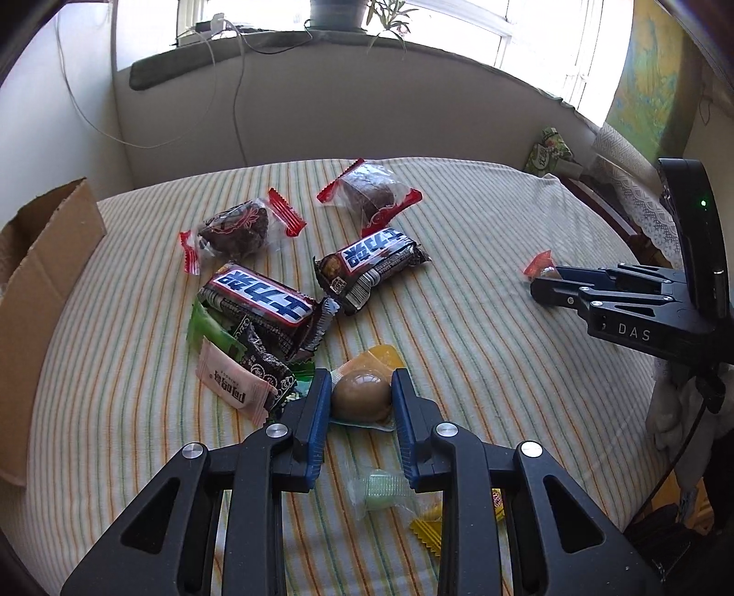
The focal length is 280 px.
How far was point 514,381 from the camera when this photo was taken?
13.8 centimetres

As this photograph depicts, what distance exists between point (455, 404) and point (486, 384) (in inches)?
0.92

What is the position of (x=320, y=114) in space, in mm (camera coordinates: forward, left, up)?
(514, 90, 418)

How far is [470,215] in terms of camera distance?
24.5cm

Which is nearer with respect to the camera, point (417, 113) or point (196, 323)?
point (196, 323)

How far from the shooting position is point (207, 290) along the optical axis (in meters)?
0.13

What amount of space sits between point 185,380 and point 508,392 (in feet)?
0.56

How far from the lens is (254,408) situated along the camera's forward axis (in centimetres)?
11.1

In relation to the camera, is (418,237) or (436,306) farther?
(418,237)

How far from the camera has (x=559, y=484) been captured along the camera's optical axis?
0.05m

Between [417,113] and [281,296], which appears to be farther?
[417,113]

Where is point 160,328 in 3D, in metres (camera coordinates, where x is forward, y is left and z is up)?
(0.135, 0.117, -0.014)

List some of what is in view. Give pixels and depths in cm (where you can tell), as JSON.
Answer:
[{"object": "yellow-backed clear pack", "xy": [361, 397]}, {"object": "striped cloth", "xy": [459, 257], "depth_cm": 20.5}, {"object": "green candy", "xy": [379, 491], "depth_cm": 9.0}, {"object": "pink sachet", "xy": [234, 385], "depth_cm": 11.1}]

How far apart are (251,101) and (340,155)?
0.822 feet

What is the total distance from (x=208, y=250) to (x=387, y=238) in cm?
11.5

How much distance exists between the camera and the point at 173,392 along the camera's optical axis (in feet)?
0.37

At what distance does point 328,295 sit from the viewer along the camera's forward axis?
6.09 inches

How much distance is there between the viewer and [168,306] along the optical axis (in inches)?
5.72
